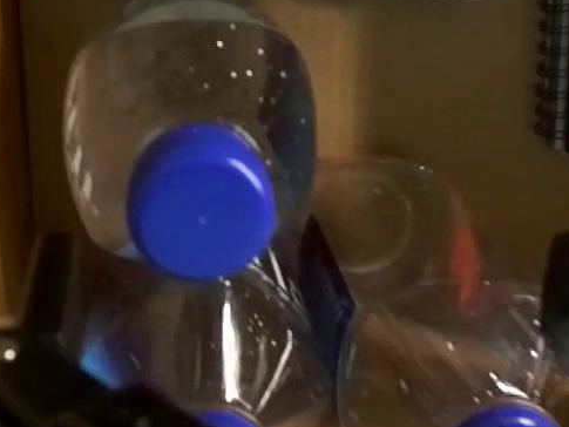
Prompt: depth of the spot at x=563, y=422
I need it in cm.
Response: Roughly 30.5 cm from the viewpoint.

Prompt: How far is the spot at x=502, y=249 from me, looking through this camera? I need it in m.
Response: Roughly 0.378 m from the viewpoint.

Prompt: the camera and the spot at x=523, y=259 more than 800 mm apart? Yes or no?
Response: no

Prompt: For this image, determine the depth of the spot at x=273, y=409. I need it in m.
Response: 0.239 m, roughly.

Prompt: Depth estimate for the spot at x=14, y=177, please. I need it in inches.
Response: 12.4 in from the camera.

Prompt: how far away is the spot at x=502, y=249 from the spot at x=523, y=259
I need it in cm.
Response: 1.0 cm

